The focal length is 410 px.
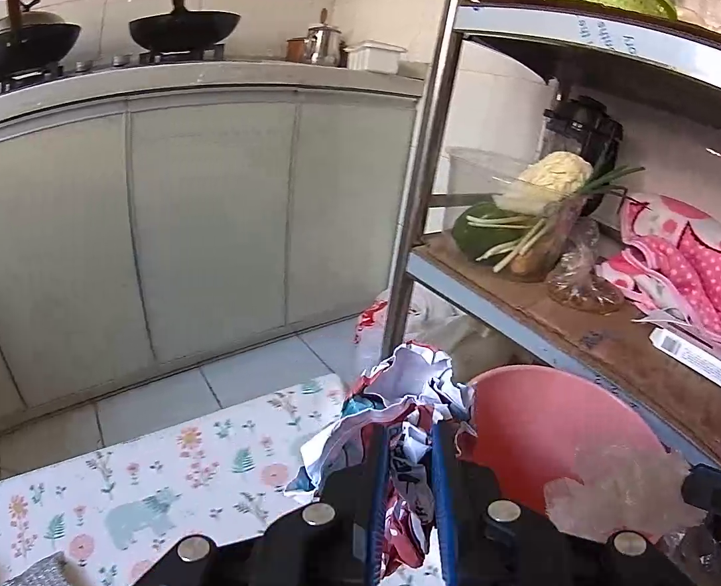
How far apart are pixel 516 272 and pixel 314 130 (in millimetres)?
639

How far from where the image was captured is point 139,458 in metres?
0.273

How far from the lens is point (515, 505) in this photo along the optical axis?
0.073m

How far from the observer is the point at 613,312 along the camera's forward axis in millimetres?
504

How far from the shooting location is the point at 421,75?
3.415 feet

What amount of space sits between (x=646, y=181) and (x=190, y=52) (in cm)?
111.8

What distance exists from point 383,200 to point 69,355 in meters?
0.953

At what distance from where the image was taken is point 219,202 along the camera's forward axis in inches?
35.15

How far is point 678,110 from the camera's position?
1.747ft

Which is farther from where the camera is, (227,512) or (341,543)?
(227,512)

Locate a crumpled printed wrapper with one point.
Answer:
(407, 393)

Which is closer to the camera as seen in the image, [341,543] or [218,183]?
[341,543]

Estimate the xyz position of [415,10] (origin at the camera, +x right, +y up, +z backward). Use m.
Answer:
(0.133, 0.853, -1.010)

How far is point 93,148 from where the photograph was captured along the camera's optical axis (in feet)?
2.149

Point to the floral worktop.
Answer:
(148, 500)

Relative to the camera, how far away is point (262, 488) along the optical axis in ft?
0.916

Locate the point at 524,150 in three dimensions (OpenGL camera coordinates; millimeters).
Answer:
(367, 339, -853)

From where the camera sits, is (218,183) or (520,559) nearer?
(520,559)

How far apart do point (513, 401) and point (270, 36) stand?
1.434 metres
